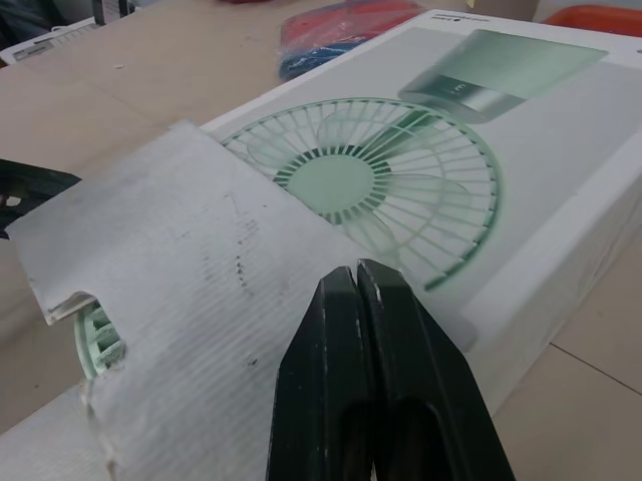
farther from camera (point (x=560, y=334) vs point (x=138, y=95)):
point (x=138, y=95)
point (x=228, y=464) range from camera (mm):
84
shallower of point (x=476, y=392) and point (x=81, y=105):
point (x=476, y=392)
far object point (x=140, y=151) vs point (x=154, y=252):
point (x=140, y=151)
